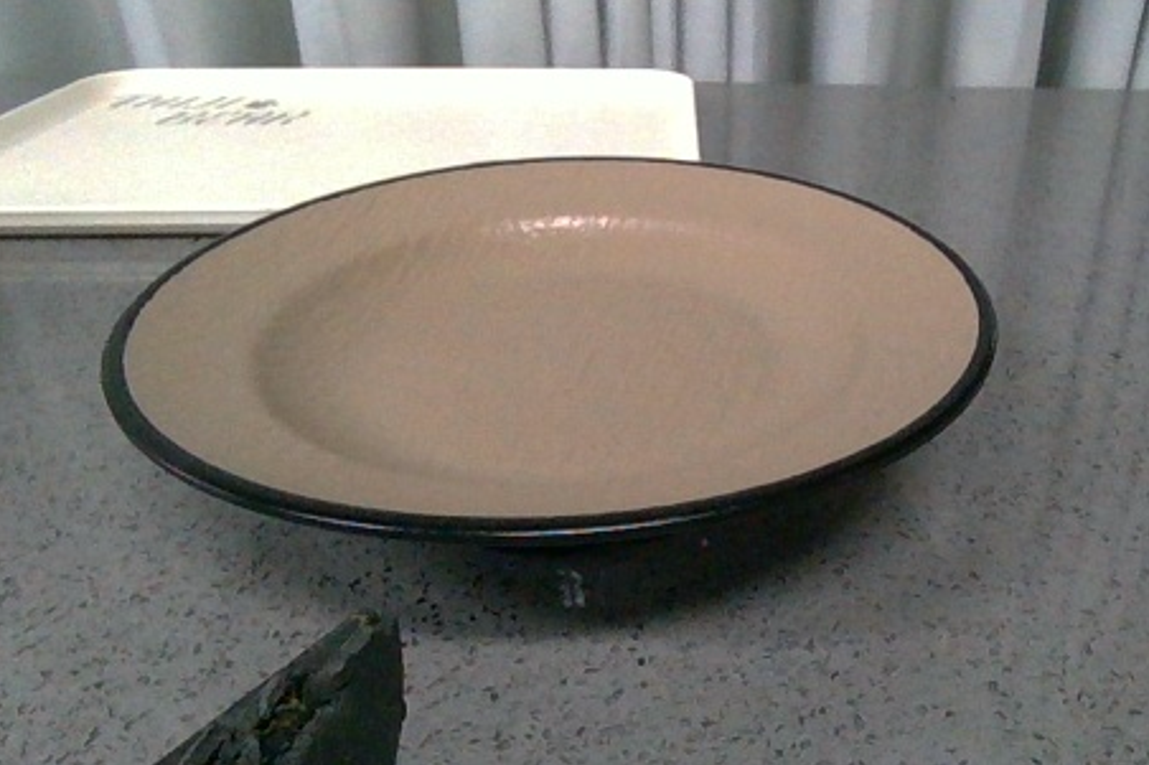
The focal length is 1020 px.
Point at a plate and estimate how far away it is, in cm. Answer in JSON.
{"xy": [545, 352], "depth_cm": 29.6}
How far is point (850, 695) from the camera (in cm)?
20.9
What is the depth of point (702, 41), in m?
0.69
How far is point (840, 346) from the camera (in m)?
0.28
